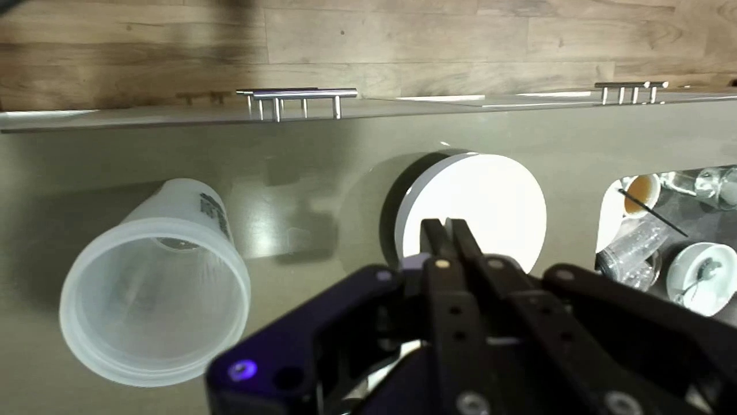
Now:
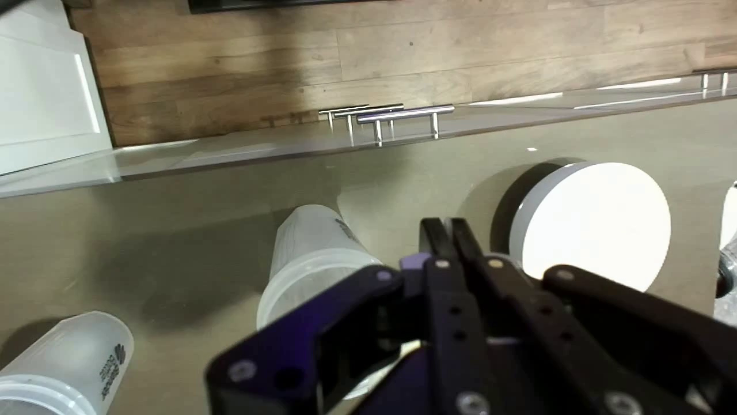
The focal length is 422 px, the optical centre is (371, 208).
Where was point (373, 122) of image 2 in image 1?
[271, 99]
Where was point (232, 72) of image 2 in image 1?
[146, 42]
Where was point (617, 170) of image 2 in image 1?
[498, 163]
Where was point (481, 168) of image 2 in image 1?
[373, 153]
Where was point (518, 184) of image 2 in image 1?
[408, 171]
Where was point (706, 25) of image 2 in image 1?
[616, 46]
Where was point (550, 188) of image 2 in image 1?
[434, 174]
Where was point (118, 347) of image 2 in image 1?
out of view
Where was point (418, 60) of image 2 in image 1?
[349, 50]
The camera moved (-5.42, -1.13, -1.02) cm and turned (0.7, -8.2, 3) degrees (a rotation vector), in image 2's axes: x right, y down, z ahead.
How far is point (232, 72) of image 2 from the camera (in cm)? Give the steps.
Match in image 1: (146, 42)
Lens distortion: small
With the camera's turn undone = (146, 42) rotated by (-0.7, 8.2, -3) degrees = (212, 68)
Parallax in x = 212 − 232 = -20 px
Pixels from centre = 212 − 371 = -159 px
Depth = (focal length × move right − pixels from centre × move ahead) / parallax = (422 × (-5.42) − (-159) × (-1.02)) / (-20) = (-2287.24 − 162.18) / (-20) = -2449.42 / (-20) = 122.5 cm
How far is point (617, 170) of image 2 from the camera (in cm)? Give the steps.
Match in image 1: (498, 163)
Lens distortion: small
With the camera's turn undone = (498, 163) rotated by (-0.7, 8.2, -3) degrees = (564, 157)
Parallax in x = 564 − 617 = -53 px
Pixels from centre = 564 − 371 = 193 px
Depth = (focal length × move right − pixels from centre × move ahead) / parallax = (422 × (-5.42) − 193 × (-1.02)) / (-53) = (-2287.24 − (-196.86)) / (-53) = -2090.38 / (-53) = 39.4 cm
